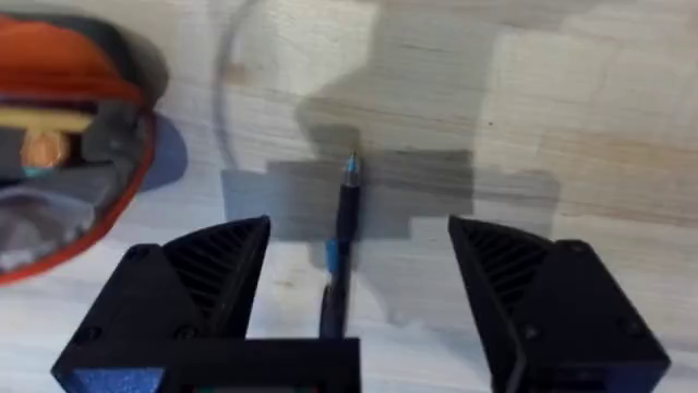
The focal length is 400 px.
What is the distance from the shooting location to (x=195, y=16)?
19.3 cm

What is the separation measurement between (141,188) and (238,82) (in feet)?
0.288

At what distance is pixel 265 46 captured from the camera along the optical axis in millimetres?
197

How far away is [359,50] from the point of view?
196mm

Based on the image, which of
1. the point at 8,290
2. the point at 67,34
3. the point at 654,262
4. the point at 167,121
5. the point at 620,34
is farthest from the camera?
the point at 8,290

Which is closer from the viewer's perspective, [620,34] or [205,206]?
[620,34]

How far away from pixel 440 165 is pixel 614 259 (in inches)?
4.83

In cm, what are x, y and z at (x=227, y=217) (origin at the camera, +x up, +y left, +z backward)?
(-1.6, 7.5, -23.6)

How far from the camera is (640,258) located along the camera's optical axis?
0.773ft

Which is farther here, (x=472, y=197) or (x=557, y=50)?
(x=472, y=197)

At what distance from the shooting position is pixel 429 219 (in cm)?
23.2

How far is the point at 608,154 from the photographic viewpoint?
212 mm

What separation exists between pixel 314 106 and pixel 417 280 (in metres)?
0.123

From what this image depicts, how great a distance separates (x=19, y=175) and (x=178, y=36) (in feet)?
0.338

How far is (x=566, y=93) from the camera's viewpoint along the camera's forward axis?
7.88 inches

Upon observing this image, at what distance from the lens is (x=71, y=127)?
181mm

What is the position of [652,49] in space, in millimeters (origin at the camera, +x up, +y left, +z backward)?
(68, -143, -191)

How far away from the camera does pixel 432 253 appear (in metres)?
0.241

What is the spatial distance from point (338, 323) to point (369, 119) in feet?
0.424

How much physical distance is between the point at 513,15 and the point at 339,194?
4.93 inches

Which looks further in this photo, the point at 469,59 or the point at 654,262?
the point at 654,262

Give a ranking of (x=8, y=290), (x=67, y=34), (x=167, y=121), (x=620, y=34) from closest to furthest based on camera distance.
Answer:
(x=67, y=34) < (x=620, y=34) < (x=167, y=121) < (x=8, y=290)

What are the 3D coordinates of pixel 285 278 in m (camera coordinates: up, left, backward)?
(-0.056, 0.043, -0.252)
